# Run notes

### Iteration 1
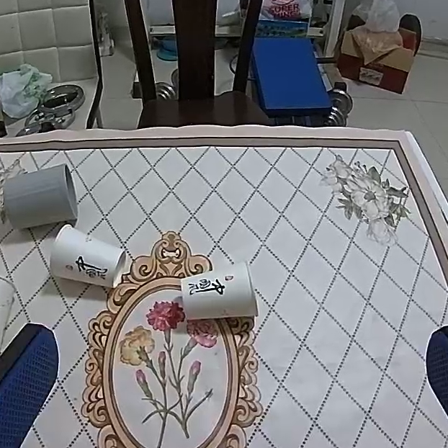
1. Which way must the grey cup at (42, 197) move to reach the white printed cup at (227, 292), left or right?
right

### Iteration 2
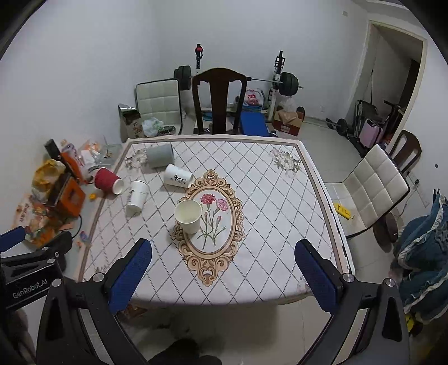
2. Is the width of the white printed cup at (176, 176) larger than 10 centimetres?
no
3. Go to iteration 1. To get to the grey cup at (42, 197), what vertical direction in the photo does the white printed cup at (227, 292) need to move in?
up
